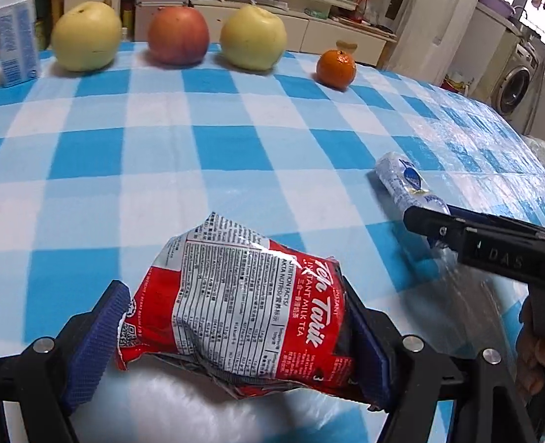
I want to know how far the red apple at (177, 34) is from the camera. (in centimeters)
Approximately 25.9 cm
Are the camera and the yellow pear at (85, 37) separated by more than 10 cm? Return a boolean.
True
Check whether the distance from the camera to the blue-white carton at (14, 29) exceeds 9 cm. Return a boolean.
True
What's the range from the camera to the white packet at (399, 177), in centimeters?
Approximately 23.1 cm
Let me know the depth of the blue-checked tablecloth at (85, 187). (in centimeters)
Approximately 16.8 cm
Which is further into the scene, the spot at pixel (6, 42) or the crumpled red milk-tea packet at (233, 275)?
The spot at pixel (6, 42)
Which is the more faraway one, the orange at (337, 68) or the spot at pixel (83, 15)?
The orange at (337, 68)
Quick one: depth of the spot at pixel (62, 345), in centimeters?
Approximately 6.4 cm
